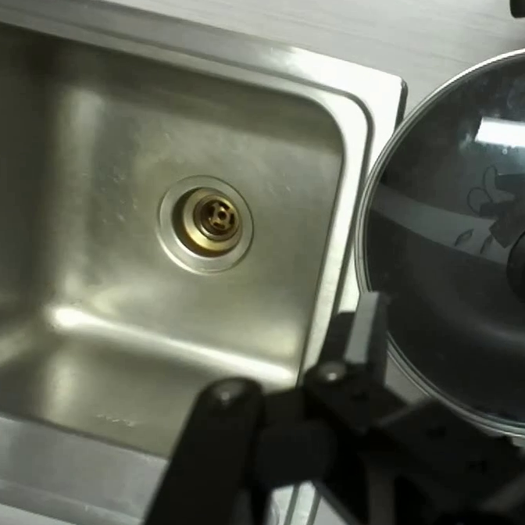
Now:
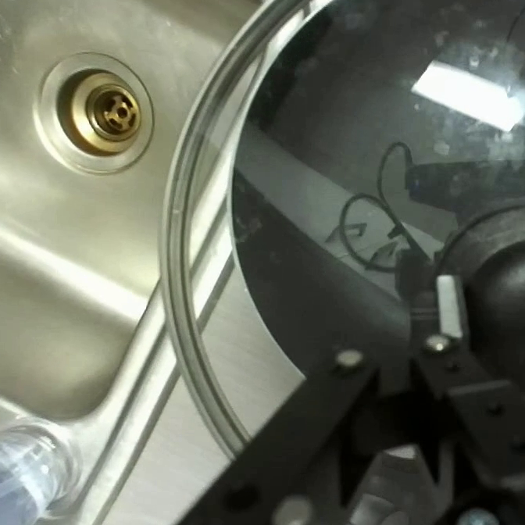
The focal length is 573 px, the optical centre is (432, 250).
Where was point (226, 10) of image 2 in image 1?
[287, 115]
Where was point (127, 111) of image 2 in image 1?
[226, 213]
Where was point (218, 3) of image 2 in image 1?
[280, 111]
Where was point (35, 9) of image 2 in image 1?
[140, 154]
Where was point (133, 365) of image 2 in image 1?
hidden
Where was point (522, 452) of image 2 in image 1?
on the gripper
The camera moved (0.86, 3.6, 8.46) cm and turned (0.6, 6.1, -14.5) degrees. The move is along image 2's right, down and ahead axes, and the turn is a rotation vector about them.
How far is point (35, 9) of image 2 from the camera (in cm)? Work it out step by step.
Same point in image 1: (140, 154)
Lens distortion: small
Without the rotation = (140, 154) rotated by (-0.6, -6.1, 14.5) degrees = (96, 72)
Shift in y = 72 - 9 = 63 px
Pixels from centre = 72 - 250 = -178 px
Depth = (focal length · move down - pixels from centre · move ahead) / shift = (573 · 3.6 - (-178) · 8.46) / 63 = (2062.8 - (-1505.88)) / 63 = 3568.68 / 63 = 56.6 cm
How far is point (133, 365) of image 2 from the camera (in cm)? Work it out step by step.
Same point in image 1: hidden, so can't triangulate
Depth by eye ≈ 43.1 cm
